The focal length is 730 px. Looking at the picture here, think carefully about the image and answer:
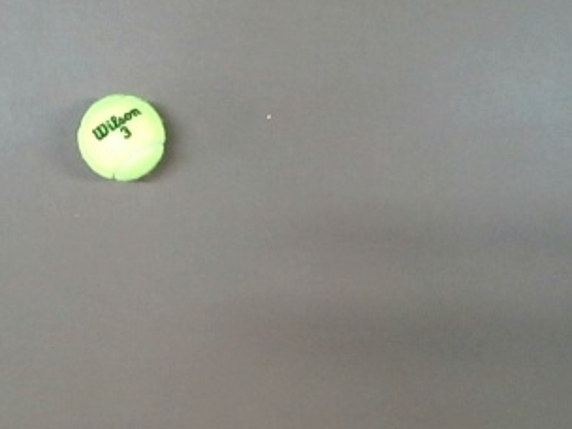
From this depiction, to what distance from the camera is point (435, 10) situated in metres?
0.629

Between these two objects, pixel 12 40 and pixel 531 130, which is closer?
pixel 12 40

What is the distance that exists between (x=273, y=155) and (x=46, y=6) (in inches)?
8.94

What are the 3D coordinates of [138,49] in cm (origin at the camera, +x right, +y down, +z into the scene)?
(-12.4, -13.8, 60.2)

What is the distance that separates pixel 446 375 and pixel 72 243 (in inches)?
13.71

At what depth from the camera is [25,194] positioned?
602 mm

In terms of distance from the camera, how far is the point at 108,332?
621 millimetres

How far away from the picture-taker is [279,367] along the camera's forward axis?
2.108ft

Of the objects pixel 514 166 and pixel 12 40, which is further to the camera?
pixel 514 166

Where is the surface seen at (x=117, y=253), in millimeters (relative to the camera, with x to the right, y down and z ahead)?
(-145, 33, 616)

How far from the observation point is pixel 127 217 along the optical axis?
61.4cm

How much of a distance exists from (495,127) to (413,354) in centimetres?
21.0

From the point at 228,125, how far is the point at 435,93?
0.583 ft

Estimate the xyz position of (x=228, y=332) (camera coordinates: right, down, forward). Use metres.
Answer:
(-0.051, 0.102, 0.634)

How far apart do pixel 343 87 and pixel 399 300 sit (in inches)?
7.50

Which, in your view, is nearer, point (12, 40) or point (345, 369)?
point (12, 40)

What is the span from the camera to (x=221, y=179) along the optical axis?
0.621 m

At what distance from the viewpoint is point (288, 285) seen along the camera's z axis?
2.088 feet

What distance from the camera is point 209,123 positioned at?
0.615 meters

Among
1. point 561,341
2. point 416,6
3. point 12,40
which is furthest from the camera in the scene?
point 561,341

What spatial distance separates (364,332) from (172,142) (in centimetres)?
23.5

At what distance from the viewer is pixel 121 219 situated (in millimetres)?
614

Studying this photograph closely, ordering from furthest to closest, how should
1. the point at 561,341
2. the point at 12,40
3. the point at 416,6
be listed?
the point at 561,341
the point at 416,6
the point at 12,40
